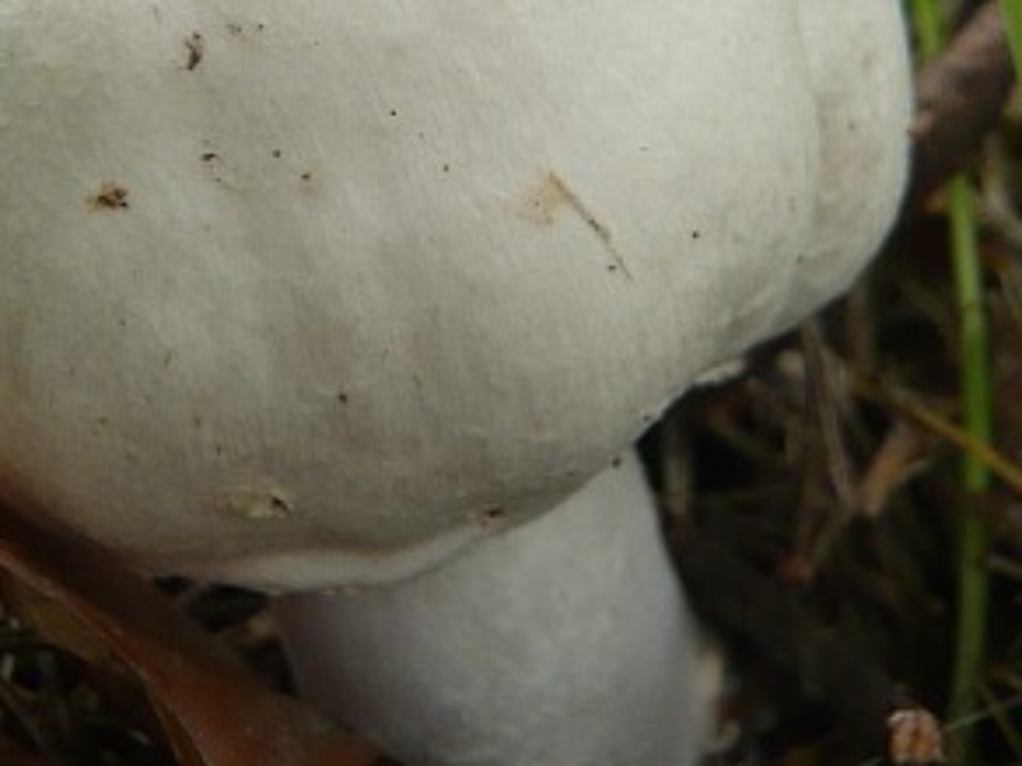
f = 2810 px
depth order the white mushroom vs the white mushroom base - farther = the white mushroom base
